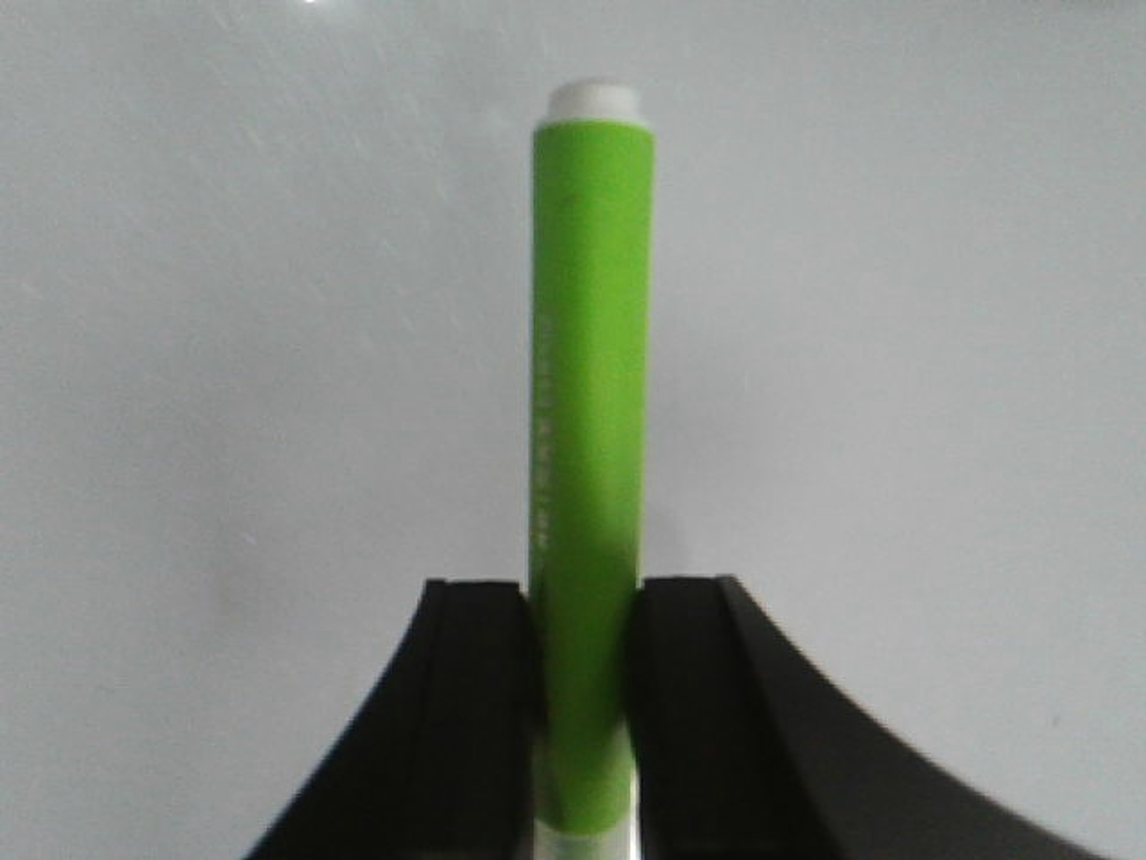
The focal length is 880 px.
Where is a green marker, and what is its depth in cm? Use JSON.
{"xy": [595, 142], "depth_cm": 9.2}
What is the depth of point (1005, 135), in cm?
19.0
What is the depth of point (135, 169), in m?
0.174
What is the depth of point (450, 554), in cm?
18.2
